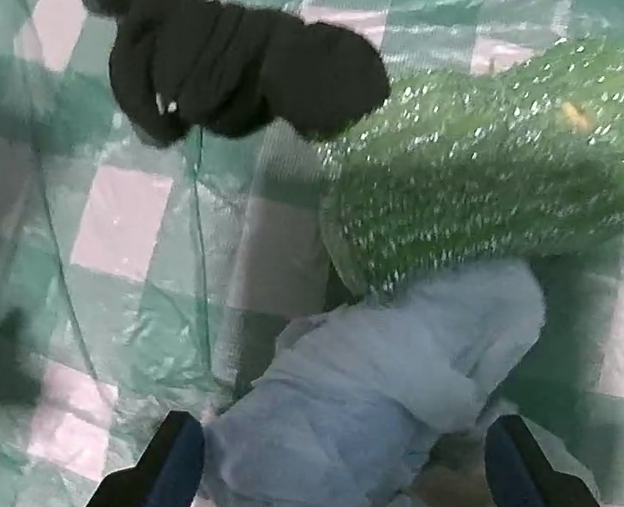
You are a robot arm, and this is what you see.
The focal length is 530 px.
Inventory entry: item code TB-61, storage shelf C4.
### How far back is the black sock at (237, 71) relative to the light blue cloth at (365, 406), as seen by the camera? Roughly is fine.
0.03 m

### Tell me how far into the scene point (54, 42) sits, measured from the camera. Roughly is fine.
0.18 m

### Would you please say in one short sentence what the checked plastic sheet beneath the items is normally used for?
It is normally used to cover and protect a table.

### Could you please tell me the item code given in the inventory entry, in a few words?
Item code TB-61

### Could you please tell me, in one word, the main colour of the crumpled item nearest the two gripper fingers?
Blue

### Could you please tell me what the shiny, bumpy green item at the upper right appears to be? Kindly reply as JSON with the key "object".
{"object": "green bubble wrap"}

### Distance from camera to point (81, 144): does it exceed 0.3 m? Write 1 for yes and 0 for no.
0

### How far does the camera sit from the green bubble wrap at (502, 165)? Roughly is fine.
0.13 m

